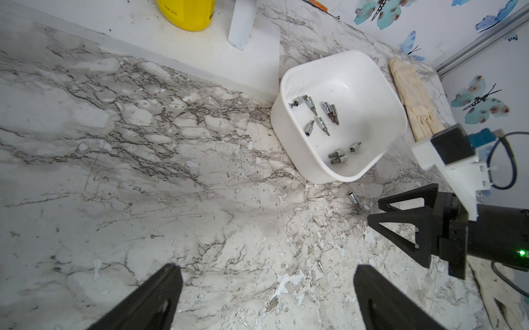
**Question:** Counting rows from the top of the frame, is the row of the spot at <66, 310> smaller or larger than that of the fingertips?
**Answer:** Larger.

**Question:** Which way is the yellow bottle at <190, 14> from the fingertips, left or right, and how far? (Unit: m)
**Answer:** 0.098 meters left.

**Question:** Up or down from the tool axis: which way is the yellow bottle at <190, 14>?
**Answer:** Up.

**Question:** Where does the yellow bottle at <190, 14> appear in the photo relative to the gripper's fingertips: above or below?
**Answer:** Above.

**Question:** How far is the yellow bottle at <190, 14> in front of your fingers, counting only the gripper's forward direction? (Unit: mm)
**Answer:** Approx. 232 millimeters.

